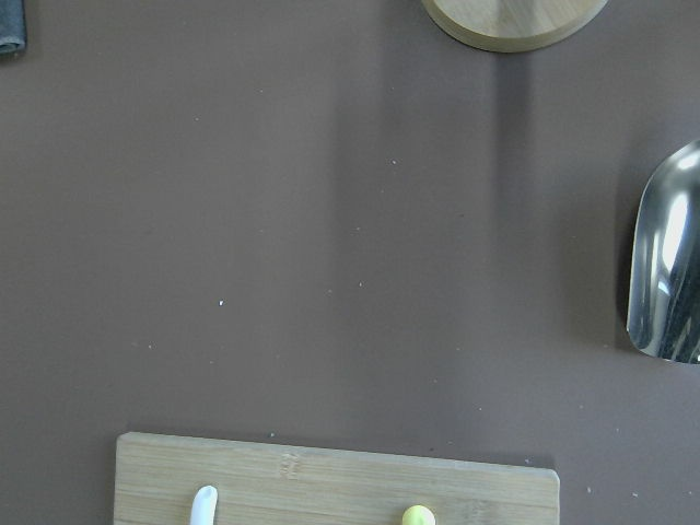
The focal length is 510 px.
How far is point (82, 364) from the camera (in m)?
0.428
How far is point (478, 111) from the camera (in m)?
0.377
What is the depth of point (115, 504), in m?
0.397
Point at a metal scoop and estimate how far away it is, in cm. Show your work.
Position in the image: (664, 279)
Edge pixels: (663, 162), (663, 358)
Apparent size = 358 − 162 = 196 px
Real size ≈ 12.8 cm
Depth = focal length × real size ÷ apparent size = 510 × 12.8 ÷ 196 = 33.3 cm
